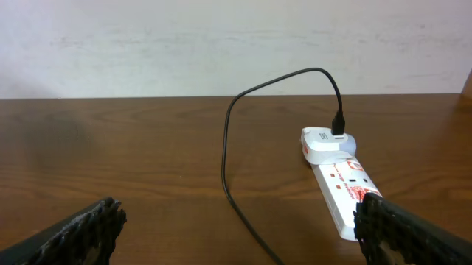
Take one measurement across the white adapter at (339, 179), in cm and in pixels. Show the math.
Real span ≈ 6.3 cm
Opposite edges: (320, 188), (363, 169)
Span in pixels = √((363 - 320)² + (188 - 169)²) = 47 px
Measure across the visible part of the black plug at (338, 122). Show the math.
Real span ≈ 3.4 cm
Opposite edges: (338, 111), (338, 135)
Span in pixels = 135 - 111 = 24 px
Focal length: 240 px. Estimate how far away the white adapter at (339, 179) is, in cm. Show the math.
Depth = focal length × real span / span in pixels = 240 × 6.3 / 47 = 32.2 cm
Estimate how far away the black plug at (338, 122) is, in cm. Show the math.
Depth = focal length × real span / span in pixels = 240 × 3.4 / 24 = 34.0 cm
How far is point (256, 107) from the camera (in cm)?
54.8
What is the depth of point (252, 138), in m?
0.437
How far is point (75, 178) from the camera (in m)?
0.365
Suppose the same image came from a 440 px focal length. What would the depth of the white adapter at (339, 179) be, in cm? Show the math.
Depth = focal length × real span / span in pixels = 440 × 6.3 / 47 = 59.0 cm
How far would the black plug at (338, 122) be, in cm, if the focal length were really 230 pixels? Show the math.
Depth = focal length × real span / span in pixels = 230 × 3.4 / 24 = 32.6 cm
